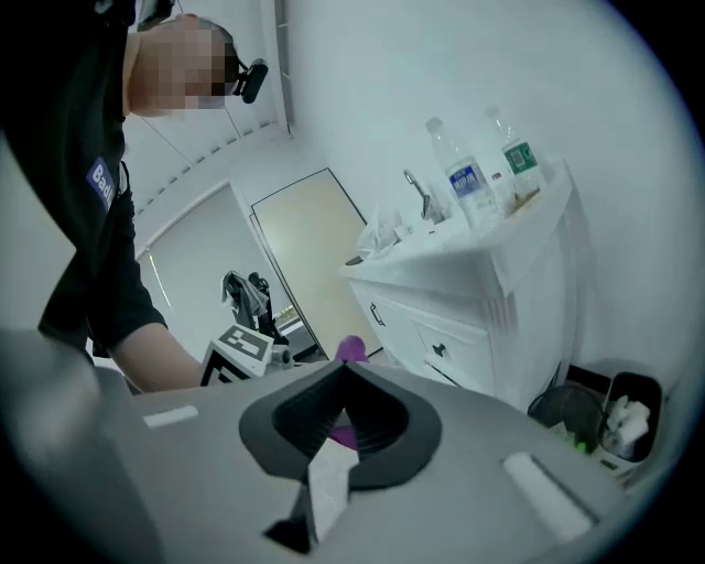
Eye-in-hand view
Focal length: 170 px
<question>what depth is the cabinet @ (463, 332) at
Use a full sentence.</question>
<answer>From the viewpoint of this photo, the cabinet @ (463, 332) is 0.26 m away.</answer>
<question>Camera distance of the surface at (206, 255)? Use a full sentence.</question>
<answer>Measured from the camera, the surface at (206, 255) is 1.89 m away.</answer>
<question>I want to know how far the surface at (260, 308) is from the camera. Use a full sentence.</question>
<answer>The surface at (260, 308) appears at a camera distance of 1.22 m.</answer>
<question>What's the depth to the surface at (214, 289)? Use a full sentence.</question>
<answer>The surface at (214, 289) lies at roughly 1.93 m from the camera.</answer>
